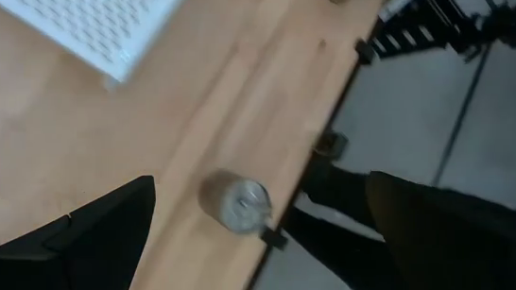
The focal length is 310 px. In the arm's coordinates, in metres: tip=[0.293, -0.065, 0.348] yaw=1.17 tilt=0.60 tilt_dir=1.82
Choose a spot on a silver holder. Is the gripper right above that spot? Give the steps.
Silver holder: pixel (235, 205)
Spot straight below the gripper: (115, 145)
Error right in the image ≈ 0.135 m
Error up in the image ≈ -0.078 m
Image right, in the arm's axes = (cos(yaw), sin(yaw)) = (cos(1.17), sin(1.17)) = (0.390, 0.921)
Image up, in the arm's axes = (-sin(yaw), cos(yaw)) = (-0.921, 0.390)
Move = error right × image right + error up × image up = 0.135 × (0.390, 0.921) + (-0.078) × (-0.921, 0.390) = (0.124, 0.094) m
Target = tip + move = (0.293, -0.065) + (0.124, 0.094) = (0.417, 0.029) m
Length of the move = √(0.124² + 0.094²) = 0.156 m
Lined up (within 0.02 m)? 0.156 ≥ 0.02, so no
